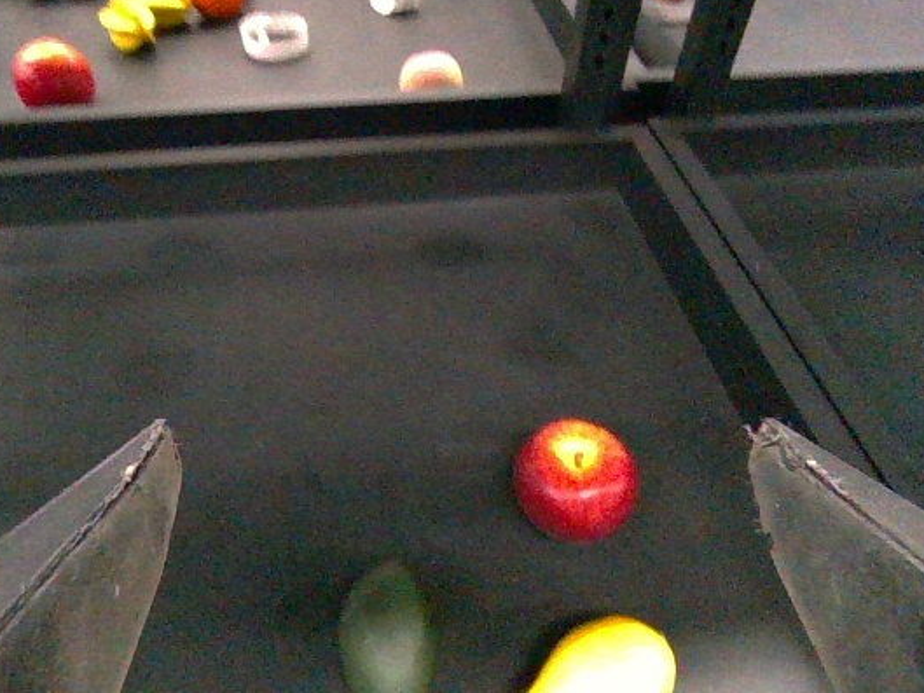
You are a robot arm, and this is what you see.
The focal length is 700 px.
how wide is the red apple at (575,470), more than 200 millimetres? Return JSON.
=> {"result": false}
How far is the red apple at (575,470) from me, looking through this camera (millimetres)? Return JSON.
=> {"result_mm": 449}
